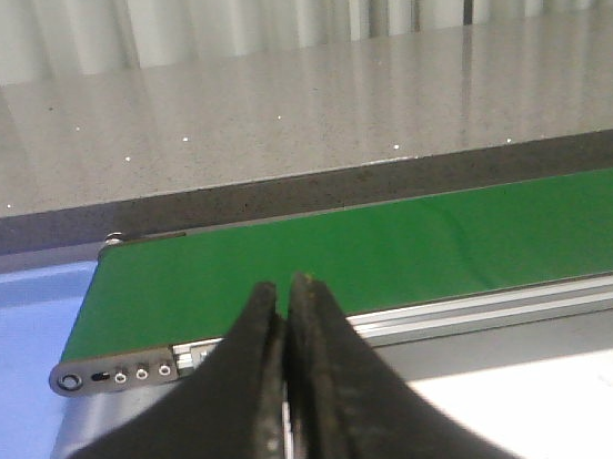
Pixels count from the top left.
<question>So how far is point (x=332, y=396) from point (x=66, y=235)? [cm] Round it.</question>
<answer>That's roughly 52 cm.</answer>
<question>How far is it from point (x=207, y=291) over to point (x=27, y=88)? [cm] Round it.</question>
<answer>~83 cm</answer>
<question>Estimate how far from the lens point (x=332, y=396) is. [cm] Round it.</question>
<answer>8 cm, roughly.</answer>
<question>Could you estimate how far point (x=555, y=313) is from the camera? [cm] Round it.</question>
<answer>Maybe 40 cm.</answer>
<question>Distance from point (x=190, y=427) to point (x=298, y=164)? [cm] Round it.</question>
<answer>approx 50 cm</answer>
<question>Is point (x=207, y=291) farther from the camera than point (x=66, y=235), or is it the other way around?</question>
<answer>Point (x=66, y=235) is the more distant one.</answer>
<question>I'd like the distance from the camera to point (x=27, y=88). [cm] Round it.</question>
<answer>Approximately 103 cm.</answer>
